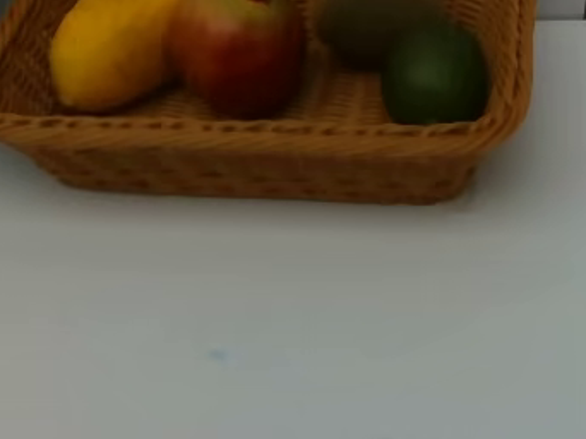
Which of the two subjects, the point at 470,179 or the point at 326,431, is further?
the point at 470,179

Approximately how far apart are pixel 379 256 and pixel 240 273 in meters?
0.073

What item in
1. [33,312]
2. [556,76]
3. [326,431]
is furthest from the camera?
[556,76]

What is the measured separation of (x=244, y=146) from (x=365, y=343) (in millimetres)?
114

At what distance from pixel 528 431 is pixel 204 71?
265mm

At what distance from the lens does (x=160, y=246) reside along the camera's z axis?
0.561 m

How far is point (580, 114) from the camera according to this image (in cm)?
60.6

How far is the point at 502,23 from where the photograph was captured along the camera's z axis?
0.596 m

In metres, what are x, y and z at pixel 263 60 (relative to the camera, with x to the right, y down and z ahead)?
(-0.016, -0.087, 0.582)

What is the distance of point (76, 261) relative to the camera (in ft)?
1.836

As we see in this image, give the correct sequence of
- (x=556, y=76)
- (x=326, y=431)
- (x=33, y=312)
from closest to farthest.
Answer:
(x=326, y=431) < (x=33, y=312) < (x=556, y=76)

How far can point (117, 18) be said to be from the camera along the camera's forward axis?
60.3cm

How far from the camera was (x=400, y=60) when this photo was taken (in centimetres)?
56.6

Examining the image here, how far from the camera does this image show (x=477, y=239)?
0.537 metres

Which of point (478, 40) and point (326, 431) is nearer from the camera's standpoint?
point (326, 431)

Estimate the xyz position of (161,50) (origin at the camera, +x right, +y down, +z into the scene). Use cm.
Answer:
(-7.5, -9.7, 61.5)

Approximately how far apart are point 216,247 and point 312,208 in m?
0.058

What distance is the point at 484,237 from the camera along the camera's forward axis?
0.537 metres

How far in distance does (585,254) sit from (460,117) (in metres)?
0.099

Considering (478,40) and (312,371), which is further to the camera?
(478,40)

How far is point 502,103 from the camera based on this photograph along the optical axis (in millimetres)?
520

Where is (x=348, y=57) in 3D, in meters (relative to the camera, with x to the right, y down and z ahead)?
(0.034, -0.096, 0.624)

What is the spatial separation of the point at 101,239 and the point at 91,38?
115 mm
